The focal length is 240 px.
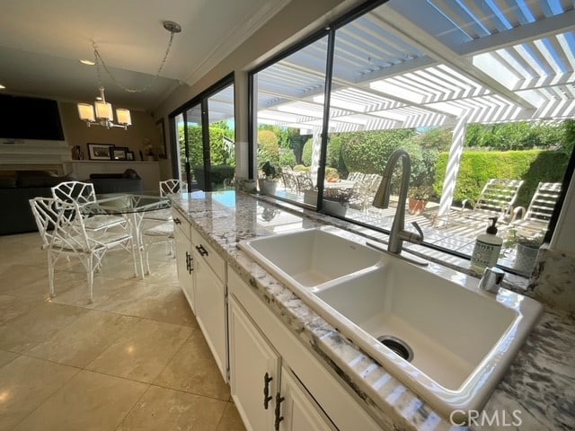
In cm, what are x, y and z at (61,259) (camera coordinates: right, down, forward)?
(-261, 50, 274)

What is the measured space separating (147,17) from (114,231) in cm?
216

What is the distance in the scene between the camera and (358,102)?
332 cm

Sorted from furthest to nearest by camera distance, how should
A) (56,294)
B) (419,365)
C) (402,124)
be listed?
(402,124) > (56,294) > (419,365)

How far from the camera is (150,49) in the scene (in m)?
2.54

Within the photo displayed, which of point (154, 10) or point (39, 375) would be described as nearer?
point (39, 375)

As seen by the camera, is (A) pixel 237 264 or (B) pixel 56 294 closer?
(A) pixel 237 264

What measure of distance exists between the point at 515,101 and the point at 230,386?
2031 millimetres

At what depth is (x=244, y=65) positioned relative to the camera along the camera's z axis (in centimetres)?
212

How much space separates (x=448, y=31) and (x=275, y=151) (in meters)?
1.68

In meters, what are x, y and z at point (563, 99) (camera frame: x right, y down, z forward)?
(1.02, -0.43, 0.88)

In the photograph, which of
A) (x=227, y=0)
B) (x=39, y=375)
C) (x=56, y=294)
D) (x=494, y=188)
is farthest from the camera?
(x=56, y=294)

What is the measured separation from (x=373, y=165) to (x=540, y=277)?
1282 millimetres

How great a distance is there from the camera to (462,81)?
2.19 meters

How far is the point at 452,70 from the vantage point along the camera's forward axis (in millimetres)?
2064

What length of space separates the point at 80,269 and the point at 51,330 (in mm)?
1037

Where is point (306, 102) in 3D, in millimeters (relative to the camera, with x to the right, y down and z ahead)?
(298, -1740, 3674)

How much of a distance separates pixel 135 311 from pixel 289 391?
68.6 inches

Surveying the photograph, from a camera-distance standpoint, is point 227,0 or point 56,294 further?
point 56,294

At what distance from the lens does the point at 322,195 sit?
168 cm

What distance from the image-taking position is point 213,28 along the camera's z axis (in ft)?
6.77

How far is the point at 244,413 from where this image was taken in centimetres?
102

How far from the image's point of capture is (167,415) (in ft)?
3.83
